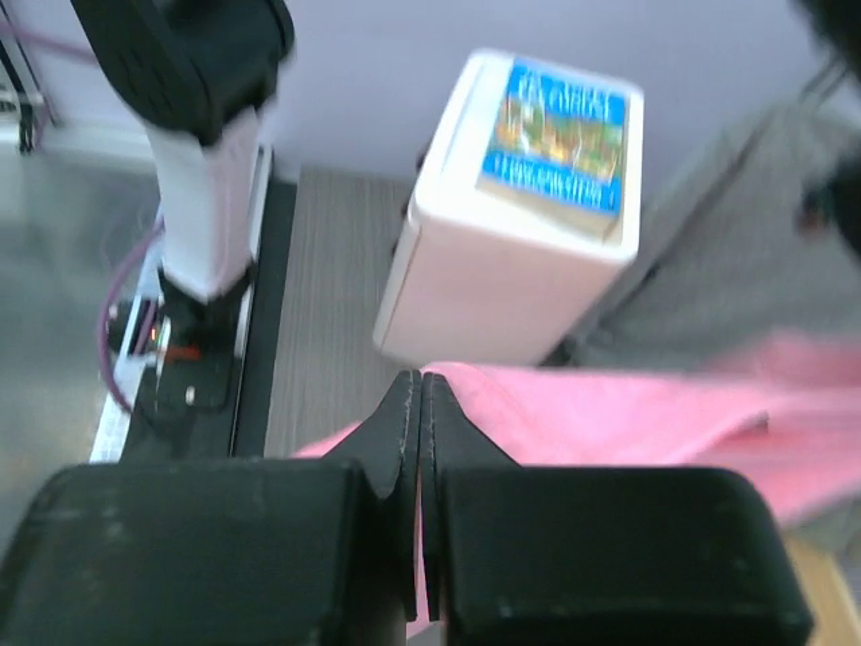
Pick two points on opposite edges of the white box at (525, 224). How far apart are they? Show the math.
True span ≈ 19.4 cm
Opposite edges: (414, 194), (635, 255)
Apparent span = √((635 − 414)² + (255 − 194)²) = 229 px
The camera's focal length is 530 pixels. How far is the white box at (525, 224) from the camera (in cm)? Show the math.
Distance = focal length × true span / apparent span = 530 × 19.4 / 229 = 44.9 cm
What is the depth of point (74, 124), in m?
0.70
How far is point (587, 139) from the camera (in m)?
0.53
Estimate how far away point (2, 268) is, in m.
0.59
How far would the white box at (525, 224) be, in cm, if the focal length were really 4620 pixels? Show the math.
Distance = focal length × true span / apparent span = 4620 × 19.4 / 229 = 391.4 cm
